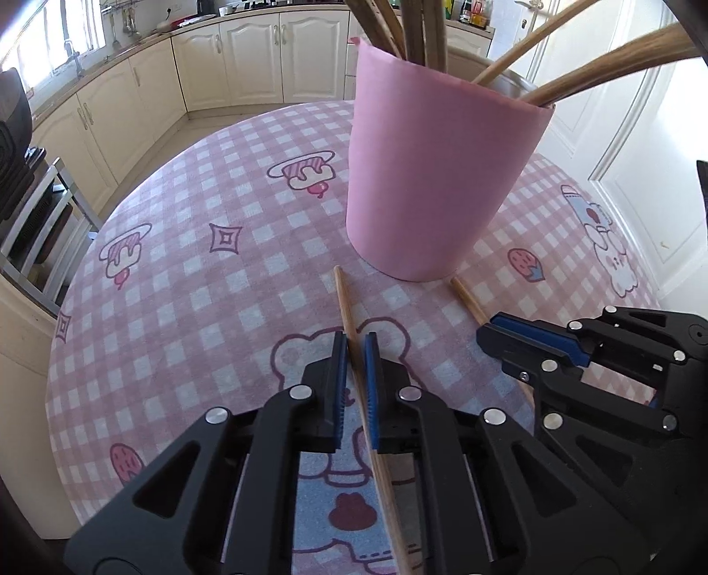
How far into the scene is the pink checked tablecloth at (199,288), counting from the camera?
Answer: I'd estimate 13.5 cm.
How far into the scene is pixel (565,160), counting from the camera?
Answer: I'd estimate 39.6 cm.
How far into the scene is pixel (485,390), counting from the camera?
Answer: I'd estimate 11.7 cm.
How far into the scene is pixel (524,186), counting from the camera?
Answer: I'd estimate 20.8 cm.
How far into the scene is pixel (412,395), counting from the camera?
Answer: I'd estimate 7.6 cm.
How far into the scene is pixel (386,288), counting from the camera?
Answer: I'd estimate 14.4 cm.
